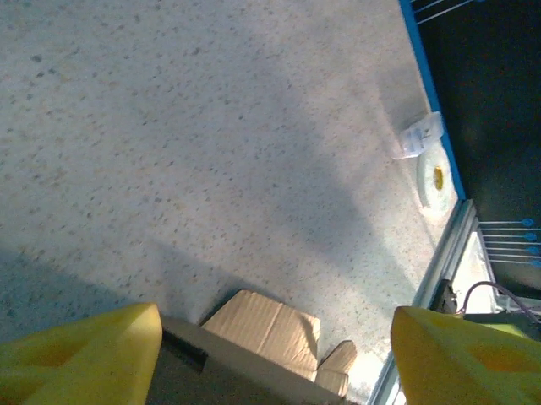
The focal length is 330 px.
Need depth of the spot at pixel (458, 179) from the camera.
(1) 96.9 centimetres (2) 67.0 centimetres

2

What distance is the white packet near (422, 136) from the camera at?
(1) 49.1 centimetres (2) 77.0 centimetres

1

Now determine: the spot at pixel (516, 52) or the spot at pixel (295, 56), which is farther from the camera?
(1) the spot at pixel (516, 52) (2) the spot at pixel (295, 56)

1

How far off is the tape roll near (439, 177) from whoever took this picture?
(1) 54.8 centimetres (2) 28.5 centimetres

1

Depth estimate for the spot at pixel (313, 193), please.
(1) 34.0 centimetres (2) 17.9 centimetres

1

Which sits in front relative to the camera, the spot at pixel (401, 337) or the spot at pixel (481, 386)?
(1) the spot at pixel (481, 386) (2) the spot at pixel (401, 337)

1

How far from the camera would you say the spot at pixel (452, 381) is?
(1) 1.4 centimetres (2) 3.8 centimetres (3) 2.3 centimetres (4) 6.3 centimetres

4

